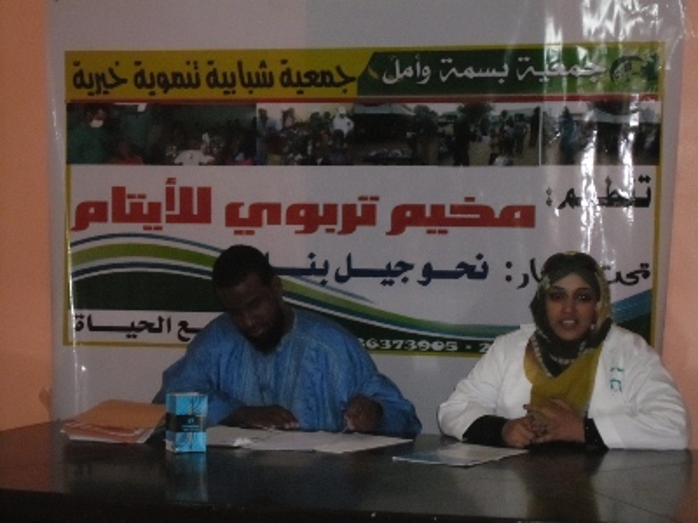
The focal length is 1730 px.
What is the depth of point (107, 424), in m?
4.666
